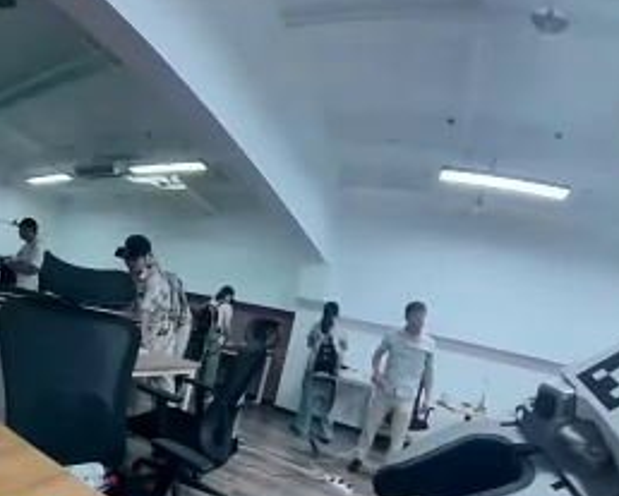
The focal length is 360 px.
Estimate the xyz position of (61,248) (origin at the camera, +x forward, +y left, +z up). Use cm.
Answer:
(532.5, 422.1, 16.7)

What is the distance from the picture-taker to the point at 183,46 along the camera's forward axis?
1.682m

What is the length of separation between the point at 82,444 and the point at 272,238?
4.244 meters

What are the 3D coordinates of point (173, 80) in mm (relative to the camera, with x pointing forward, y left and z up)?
(1676, 611, 853)

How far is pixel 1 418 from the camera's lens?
722mm

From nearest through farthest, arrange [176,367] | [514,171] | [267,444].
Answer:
[176,367] → [267,444] → [514,171]

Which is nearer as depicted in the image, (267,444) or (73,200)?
(267,444)

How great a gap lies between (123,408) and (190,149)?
4276mm

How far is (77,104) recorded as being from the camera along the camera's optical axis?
3.815m

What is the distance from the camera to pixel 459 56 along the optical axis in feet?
9.650

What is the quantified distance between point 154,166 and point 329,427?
12.535 feet

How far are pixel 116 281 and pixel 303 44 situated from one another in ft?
8.889

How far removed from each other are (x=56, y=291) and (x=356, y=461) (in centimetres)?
313.4

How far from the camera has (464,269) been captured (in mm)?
4455

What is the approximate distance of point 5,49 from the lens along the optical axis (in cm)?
269.0

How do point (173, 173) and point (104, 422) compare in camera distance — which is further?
point (173, 173)

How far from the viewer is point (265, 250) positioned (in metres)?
4.997

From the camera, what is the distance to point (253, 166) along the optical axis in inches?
100.26

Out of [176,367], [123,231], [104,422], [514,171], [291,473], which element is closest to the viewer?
[104,422]

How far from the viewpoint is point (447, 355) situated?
14.056 ft

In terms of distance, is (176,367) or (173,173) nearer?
(176,367)

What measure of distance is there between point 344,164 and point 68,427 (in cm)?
423.5

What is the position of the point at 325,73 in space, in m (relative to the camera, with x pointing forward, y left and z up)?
(3.349, -0.194, 1.586)
